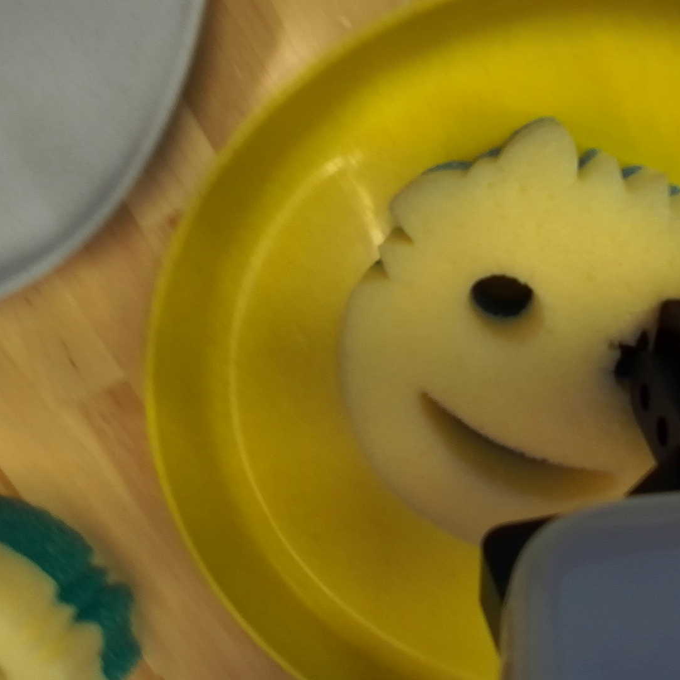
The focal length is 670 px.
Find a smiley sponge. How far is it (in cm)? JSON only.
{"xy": [547, 239], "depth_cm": 15.0}
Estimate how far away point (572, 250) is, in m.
0.150
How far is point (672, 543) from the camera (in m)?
0.074
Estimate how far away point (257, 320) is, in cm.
20.5
